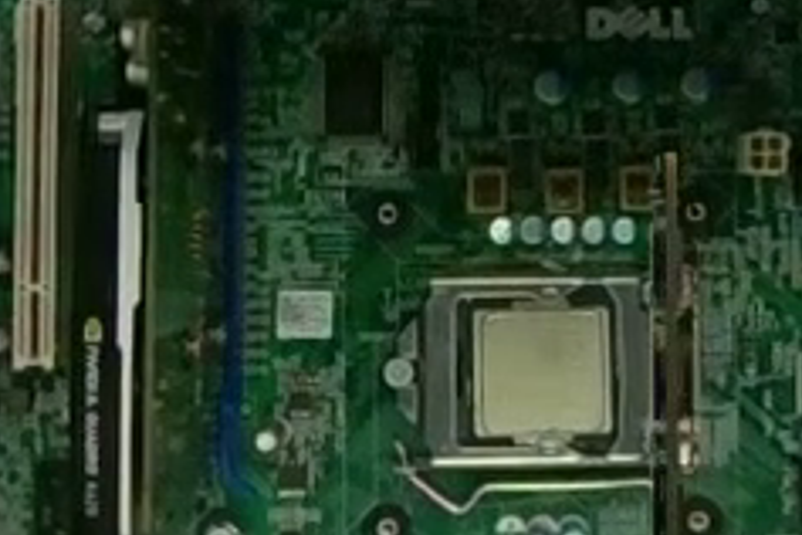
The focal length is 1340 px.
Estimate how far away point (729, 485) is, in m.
0.326
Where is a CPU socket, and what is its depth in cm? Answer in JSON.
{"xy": [536, 364], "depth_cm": 31.8}
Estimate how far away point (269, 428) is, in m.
0.318
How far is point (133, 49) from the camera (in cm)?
25.3
